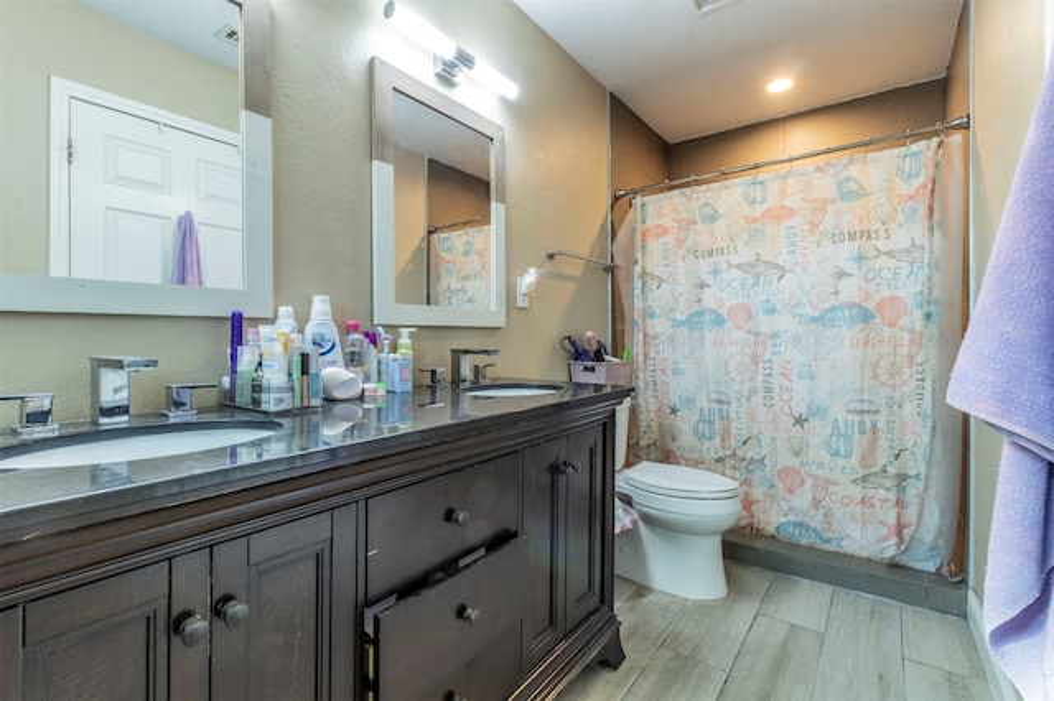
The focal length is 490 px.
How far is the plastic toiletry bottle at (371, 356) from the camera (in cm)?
130.1
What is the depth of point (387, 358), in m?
1.312
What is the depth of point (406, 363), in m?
1.326
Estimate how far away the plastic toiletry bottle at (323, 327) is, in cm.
118.5
